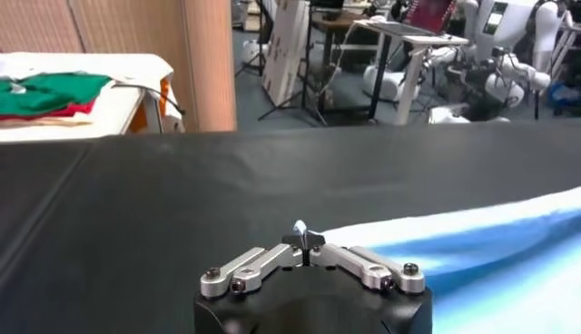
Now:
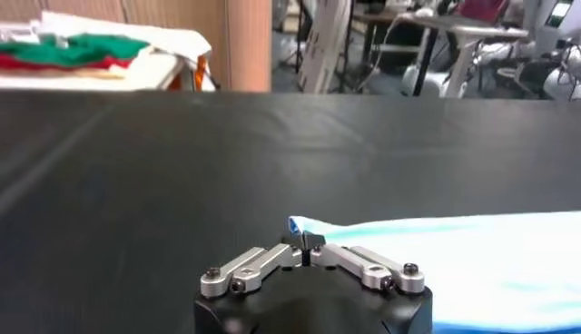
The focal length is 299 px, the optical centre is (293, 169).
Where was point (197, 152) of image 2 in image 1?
[170, 208]
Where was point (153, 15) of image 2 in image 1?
[110, 33]
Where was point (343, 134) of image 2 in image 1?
[302, 176]
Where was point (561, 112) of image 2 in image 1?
[487, 136]
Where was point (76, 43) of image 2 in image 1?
[34, 88]
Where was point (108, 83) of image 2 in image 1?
[73, 131]
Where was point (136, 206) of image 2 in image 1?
[121, 275]
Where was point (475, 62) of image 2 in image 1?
[426, 65]
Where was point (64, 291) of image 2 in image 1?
out of view
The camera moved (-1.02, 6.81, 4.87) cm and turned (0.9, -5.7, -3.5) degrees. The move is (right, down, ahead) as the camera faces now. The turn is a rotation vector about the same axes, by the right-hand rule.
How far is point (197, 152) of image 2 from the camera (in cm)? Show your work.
Match in image 1: (170, 208)
Lens distortion: small
With the camera's turn undone = (170, 208) rotated by (-0.9, 5.7, 3.5) degrees = (201, 205)
Shift in y = 205 − 152 = 53 px
Pixels from centre = 205 − 169 = 36 px
Depth = (focal length × move down − pixels from centre × move ahead) ÷ shift = (299 × 6.81 − 36 × 4.87) ÷ 53 = (2036.19 − 175.32) ÷ 53 = 1860.87 ÷ 53 = 35.1 cm
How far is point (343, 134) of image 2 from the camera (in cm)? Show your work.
Match in image 1: (302, 176)
Lens distortion: small
With the camera's turn undone = (302, 176) rotated by (-0.9, 5.7, 3.5) degrees = (331, 182)
Shift in y = 182 − 134 = 48 px
Pixels from centre = 182 − 169 = 13 px
Depth = (focal length × move down − pixels from centre × move ahead) ÷ shift = (299 × 6.81 − 13 × 4.87) ÷ 48 = (2036.19 − 63.31) ÷ 48 = 1972.88 ÷ 48 = 41.1 cm
